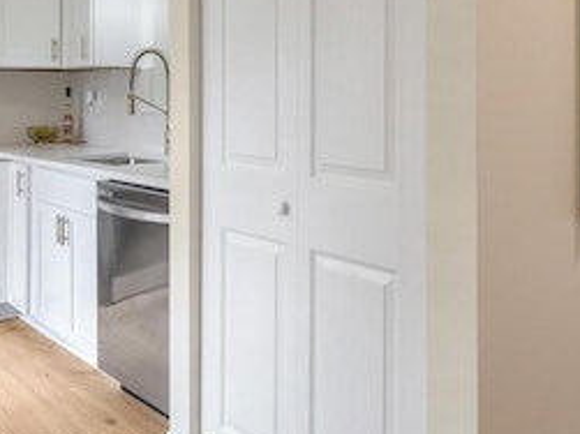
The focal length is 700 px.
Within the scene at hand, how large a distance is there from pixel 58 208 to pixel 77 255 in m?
0.26

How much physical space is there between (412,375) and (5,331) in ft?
9.22

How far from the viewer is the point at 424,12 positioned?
1492 millimetres

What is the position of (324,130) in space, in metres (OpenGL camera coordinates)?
(0.09, 0.23, -1.79)

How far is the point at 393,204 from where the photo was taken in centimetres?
163

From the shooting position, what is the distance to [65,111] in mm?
4598

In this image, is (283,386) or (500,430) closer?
(500,430)

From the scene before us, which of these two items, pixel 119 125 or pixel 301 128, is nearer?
pixel 301 128

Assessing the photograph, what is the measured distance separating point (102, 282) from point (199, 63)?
121cm

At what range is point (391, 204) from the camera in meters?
1.64

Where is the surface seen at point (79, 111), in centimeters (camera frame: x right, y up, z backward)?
(-137, 71, -461)

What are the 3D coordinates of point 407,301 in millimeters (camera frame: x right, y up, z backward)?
(271, -185, -1628)

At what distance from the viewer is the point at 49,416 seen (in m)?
2.85

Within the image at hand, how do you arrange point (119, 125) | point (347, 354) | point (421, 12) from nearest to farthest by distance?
point (421, 12)
point (347, 354)
point (119, 125)

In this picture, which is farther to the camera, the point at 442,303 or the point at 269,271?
the point at 269,271

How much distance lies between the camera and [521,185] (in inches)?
59.9

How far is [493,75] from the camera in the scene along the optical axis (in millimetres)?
1418

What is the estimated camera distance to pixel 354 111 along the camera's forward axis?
66.9 inches

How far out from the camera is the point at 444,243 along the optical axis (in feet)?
4.90

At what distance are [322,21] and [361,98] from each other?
0.79 feet

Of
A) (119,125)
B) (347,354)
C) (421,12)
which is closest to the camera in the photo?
(421,12)

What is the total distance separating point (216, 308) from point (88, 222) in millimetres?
1115

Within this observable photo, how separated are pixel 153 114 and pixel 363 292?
245 centimetres
